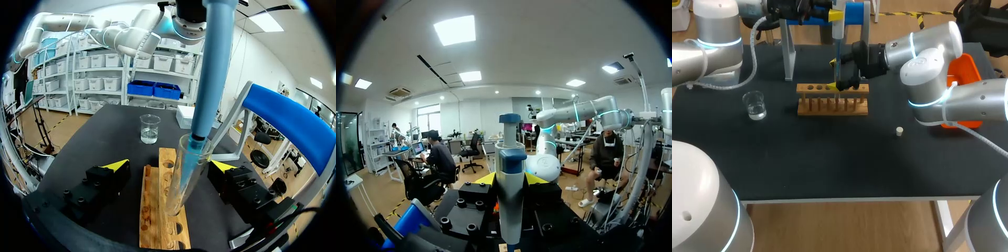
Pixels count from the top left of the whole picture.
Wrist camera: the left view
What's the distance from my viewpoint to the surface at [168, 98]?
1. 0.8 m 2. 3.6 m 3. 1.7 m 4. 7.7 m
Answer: 3. 1.7 m
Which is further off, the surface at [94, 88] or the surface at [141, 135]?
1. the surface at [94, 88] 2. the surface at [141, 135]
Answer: 1. the surface at [94, 88]
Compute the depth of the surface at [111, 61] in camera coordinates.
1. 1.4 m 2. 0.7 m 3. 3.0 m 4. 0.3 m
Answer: 1. 1.4 m
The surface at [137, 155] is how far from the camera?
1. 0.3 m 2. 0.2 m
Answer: 1. 0.3 m
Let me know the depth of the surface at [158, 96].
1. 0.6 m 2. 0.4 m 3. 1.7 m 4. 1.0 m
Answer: 3. 1.7 m
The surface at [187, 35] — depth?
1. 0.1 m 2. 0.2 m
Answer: 2. 0.2 m
